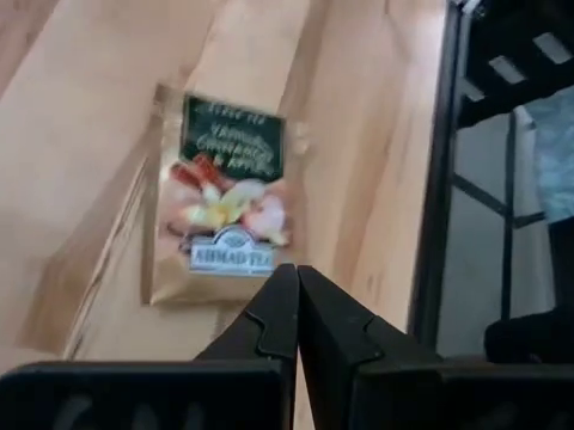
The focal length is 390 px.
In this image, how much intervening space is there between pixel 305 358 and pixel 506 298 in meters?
1.984

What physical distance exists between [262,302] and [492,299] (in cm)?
190.8

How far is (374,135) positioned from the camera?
19.9 centimetres

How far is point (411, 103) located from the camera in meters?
0.221

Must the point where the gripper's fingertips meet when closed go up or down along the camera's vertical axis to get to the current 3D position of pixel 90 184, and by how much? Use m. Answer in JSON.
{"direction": "up", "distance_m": 0.030}

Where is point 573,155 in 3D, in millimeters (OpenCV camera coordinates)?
(1395, -289, 1947)

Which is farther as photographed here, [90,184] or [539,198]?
[539,198]

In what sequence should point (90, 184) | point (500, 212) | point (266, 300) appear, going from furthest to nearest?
1. point (500, 212)
2. point (90, 184)
3. point (266, 300)

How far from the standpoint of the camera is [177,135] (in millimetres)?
142

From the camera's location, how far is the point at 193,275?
135 millimetres

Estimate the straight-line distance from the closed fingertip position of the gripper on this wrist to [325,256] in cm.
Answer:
6.0

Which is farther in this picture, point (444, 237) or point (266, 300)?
point (444, 237)

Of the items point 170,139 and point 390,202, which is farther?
point 390,202

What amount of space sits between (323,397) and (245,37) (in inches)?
5.80

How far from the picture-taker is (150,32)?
0.144 meters

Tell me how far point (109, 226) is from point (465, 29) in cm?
26.3

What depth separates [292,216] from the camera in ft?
0.532

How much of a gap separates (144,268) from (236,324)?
0.069 meters

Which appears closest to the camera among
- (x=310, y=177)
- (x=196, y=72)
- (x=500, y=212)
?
(x=196, y=72)

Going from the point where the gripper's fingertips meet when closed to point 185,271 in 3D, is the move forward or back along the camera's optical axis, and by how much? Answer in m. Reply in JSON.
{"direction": "forward", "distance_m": 0.024}

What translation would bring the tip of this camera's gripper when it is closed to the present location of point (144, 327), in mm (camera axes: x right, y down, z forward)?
(-51, 17, 13)

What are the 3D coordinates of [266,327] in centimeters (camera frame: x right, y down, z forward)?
(-0.4, 2.0, 6.8)

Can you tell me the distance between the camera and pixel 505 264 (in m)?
1.826

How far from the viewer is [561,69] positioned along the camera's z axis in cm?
40.3

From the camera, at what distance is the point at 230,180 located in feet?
0.491

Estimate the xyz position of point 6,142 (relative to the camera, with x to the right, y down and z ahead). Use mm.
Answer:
(-85, -22, 112)

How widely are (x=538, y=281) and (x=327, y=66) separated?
2.156 meters
